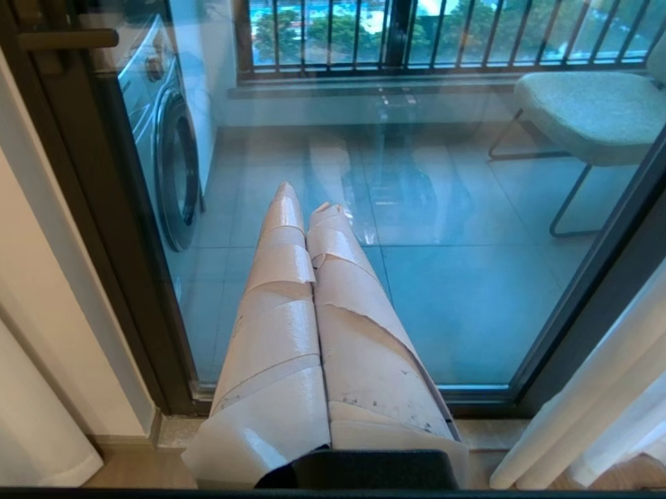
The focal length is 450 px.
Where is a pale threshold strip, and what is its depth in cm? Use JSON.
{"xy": [171, 430], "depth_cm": 122.3}
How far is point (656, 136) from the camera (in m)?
0.66
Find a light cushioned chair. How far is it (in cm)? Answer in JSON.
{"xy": [590, 111], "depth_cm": 64.8}
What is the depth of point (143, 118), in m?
0.69
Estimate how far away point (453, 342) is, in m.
1.08
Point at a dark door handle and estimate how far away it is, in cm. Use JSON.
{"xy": [68, 39], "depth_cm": 51.9}
